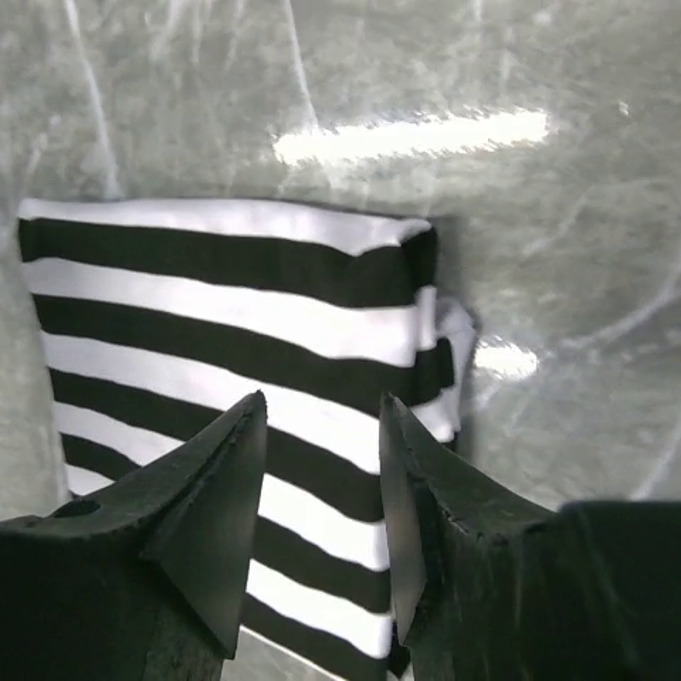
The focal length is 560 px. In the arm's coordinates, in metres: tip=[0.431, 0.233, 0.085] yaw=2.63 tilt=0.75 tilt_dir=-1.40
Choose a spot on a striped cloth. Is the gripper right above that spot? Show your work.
Striped cloth: pixel (179, 305)
Where the gripper would land: (386, 361)
Error right in the image ≈ -0.100 m
Error up in the image ≈ 0.005 m
Image right, in the arm's axes = (cos(yaw), sin(yaw)) = (cos(2.63), sin(2.63)) = (-0.872, 0.490)
Image up, in the arm's axes = (-sin(yaw), cos(yaw)) = (-0.490, -0.872)
Move = error right · image right + error up · image up = -0.100 · (-0.872, 0.490) + 0.005 · (-0.490, -0.872) = (0.085, -0.053) m
New position = tip + move = (0.431, 0.233) + (0.085, -0.053) = (0.516, 0.180) m
Distance to move = √(0.085² + (-0.053)²) = 0.100 m
Lined up (within 0.02 m)? 0.100 ≥ 0.02, so no
